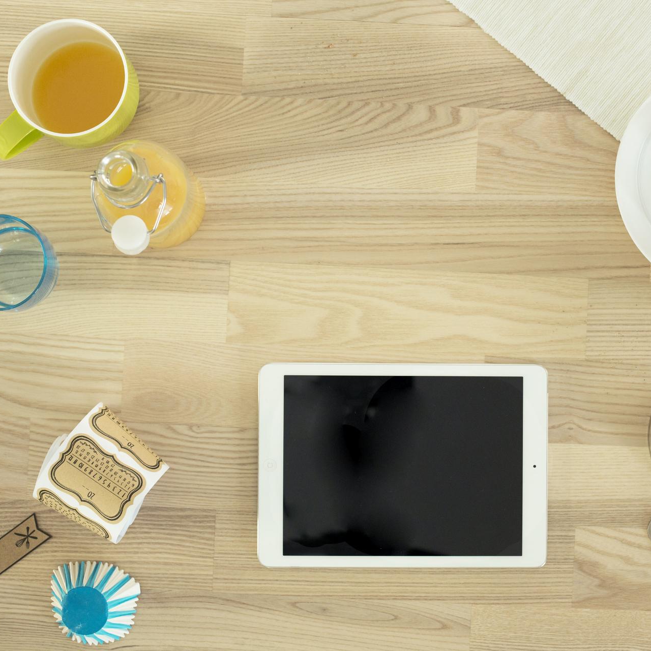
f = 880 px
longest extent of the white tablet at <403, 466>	0.232 meters.
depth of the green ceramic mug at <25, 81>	0.695 meters.
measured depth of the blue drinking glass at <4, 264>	0.732 meters.
